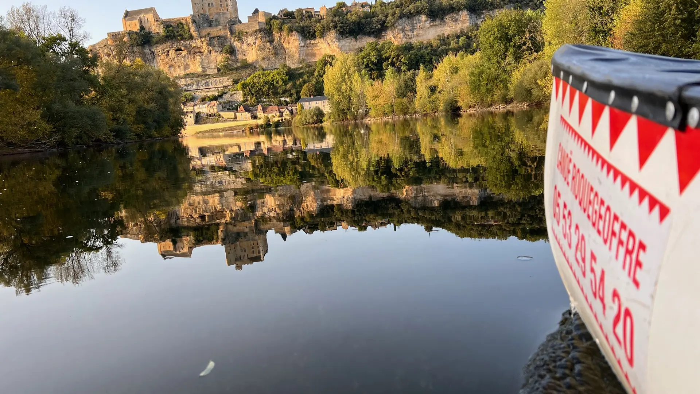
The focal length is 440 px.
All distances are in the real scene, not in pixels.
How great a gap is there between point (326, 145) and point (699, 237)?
64.0 feet

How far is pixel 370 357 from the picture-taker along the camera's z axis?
8.52 ft

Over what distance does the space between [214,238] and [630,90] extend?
5.09 m

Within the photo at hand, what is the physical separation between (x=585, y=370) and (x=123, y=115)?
139 ft

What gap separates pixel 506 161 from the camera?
9.12 m

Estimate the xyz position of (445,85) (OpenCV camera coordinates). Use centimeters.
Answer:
(1065, -1243, 4897)

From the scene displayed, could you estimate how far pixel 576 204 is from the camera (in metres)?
2.07

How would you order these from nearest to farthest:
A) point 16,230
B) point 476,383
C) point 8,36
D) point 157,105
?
point 476,383
point 16,230
point 8,36
point 157,105

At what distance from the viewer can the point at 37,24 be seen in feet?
115

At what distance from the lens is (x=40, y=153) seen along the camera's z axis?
29906 mm

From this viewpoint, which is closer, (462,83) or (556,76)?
(556,76)

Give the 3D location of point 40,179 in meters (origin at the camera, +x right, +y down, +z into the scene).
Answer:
(-9.77, -0.56, 13.90)

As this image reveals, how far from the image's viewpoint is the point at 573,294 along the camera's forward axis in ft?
8.20

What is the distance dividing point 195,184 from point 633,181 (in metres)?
10.3

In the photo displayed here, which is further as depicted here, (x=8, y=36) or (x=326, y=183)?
(x=8, y=36)

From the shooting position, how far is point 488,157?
33.5ft

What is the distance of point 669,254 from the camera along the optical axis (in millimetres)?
1114

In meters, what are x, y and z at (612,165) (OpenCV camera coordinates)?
(0.92, -0.11, 1.54)

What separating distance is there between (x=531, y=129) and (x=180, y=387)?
15995 mm

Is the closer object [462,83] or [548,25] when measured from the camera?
[548,25]

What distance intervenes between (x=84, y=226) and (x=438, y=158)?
7.76 metres

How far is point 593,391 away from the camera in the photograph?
6.68ft

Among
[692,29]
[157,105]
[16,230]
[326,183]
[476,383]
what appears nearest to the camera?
[476,383]
